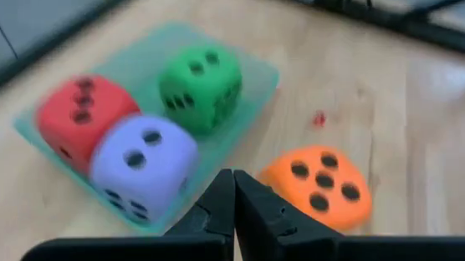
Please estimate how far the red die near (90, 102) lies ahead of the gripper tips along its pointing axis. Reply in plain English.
The red die near (90, 102) is 162 mm ahead.

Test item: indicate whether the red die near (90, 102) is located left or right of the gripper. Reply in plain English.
Should be left.

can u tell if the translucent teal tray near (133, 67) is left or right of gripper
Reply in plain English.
Should be left.

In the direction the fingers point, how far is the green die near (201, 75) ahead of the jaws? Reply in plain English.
210 mm from the fingertips.

